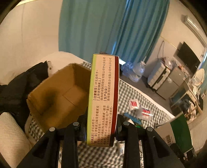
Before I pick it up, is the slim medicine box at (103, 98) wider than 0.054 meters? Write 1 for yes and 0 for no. 0
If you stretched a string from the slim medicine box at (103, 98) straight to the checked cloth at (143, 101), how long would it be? roughly 0.446 meters
